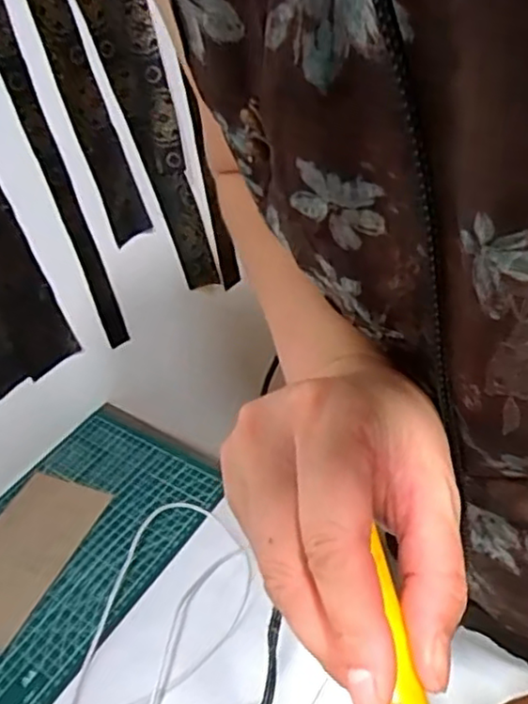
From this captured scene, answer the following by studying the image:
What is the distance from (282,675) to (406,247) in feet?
1.494

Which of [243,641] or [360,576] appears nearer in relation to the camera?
[360,576]

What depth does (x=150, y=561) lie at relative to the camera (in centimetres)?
65.7

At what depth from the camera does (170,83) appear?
2.469 feet

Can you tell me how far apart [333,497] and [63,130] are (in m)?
0.599

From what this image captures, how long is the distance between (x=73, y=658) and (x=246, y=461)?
479 mm

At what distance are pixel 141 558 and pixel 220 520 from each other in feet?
0.273

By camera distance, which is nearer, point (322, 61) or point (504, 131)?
point (504, 131)

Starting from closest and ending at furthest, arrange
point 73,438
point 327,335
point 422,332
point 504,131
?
point 504,131 < point 422,332 < point 327,335 < point 73,438

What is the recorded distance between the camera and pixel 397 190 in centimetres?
21.2

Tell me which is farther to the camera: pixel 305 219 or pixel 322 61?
pixel 305 219

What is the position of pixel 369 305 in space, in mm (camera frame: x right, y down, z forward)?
(40, -17, 246)

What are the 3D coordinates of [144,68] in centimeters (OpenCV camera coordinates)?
(-12.8, -30.6, 71.6)

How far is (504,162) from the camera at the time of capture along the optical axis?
0.166 meters

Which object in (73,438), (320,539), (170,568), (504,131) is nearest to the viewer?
(504,131)

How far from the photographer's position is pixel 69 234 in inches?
28.74

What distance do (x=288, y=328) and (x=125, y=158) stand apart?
0.501 m

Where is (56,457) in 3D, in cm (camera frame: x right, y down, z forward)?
(-23.7, 12.1, 78.3)

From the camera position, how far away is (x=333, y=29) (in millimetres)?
195

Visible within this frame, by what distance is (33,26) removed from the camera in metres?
0.621

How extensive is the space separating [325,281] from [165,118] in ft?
1.840

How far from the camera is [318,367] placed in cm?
28.7

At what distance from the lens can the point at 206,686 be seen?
1.845 ft
